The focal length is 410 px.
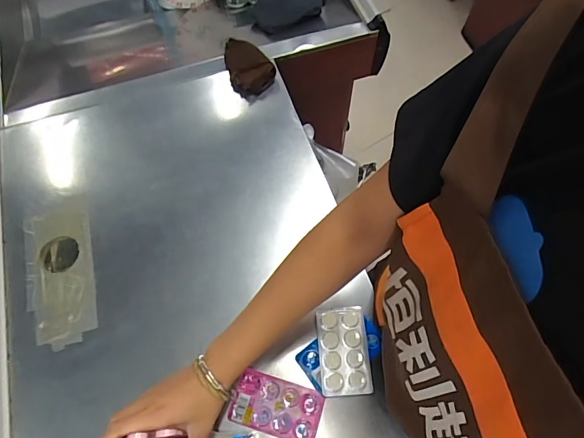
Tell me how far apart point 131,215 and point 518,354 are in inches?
22.64

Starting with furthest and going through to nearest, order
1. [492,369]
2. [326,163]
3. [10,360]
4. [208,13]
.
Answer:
[208,13] > [326,163] > [10,360] > [492,369]

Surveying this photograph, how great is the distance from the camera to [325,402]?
513 mm

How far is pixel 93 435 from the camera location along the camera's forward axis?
51.4 cm

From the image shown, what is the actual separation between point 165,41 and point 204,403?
966 mm

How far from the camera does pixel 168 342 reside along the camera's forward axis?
0.558 meters

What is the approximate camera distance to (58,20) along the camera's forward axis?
1105 mm

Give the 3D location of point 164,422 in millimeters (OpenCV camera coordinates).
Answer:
(-133, 213, 426)

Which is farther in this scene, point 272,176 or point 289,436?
point 272,176

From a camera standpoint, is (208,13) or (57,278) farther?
(208,13)

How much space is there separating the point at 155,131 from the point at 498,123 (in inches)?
23.75

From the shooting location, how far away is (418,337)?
32.8 centimetres

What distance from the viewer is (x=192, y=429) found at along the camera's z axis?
1.438ft

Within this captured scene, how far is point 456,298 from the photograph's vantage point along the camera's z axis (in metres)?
0.277

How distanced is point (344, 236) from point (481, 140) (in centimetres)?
18.2

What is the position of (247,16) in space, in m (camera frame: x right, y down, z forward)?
(-0.094, -0.435, 0.877)

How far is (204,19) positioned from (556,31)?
937 millimetres

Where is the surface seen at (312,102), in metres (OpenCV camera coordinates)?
(0.048, -0.275, 0.959)

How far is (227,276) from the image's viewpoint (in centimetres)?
59.1

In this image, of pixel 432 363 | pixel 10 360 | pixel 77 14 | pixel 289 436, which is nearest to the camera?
pixel 432 363

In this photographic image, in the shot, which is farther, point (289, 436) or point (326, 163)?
point (326, 163)

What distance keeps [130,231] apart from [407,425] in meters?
0.476

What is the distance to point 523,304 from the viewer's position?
22.4 centimetres
